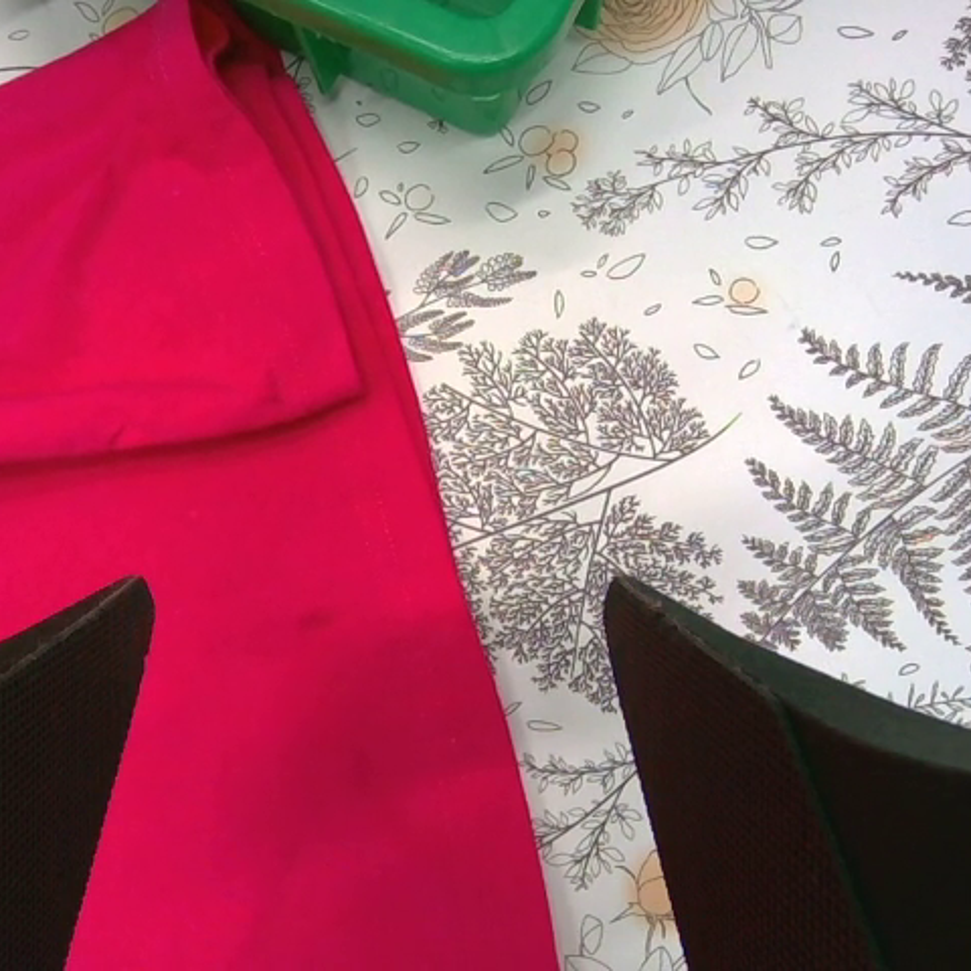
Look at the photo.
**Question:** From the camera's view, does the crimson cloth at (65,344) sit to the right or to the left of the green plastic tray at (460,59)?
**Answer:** left

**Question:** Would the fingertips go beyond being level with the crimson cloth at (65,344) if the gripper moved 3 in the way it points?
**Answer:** no

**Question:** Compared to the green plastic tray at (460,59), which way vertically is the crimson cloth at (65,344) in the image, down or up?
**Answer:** down

